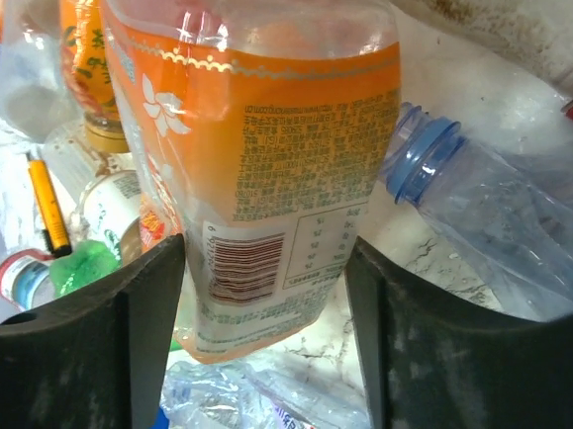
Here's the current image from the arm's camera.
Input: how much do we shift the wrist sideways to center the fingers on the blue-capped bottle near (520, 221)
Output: right by 89 millimeters
